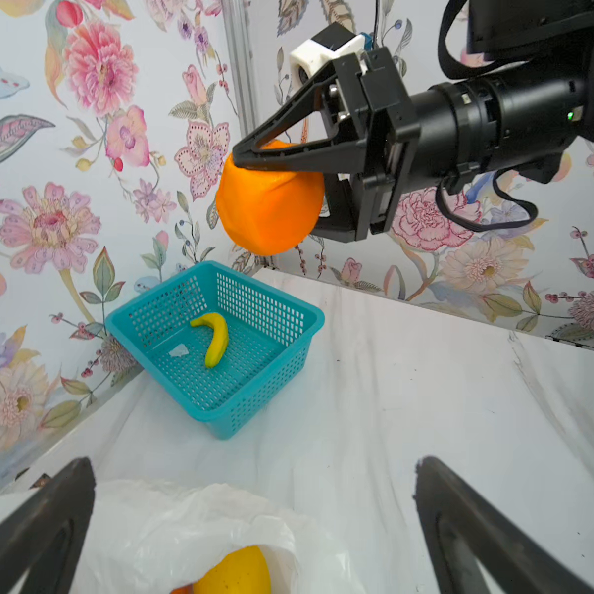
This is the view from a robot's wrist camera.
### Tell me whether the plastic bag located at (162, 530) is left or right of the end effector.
left

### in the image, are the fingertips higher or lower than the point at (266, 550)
higher

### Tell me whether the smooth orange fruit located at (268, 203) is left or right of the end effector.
right

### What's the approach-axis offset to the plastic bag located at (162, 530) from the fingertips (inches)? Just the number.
2.1

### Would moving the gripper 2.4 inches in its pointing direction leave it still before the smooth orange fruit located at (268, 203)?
yes

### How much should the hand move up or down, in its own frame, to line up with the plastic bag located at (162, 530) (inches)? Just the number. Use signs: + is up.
-4.5

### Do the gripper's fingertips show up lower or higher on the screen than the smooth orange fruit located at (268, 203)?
lower

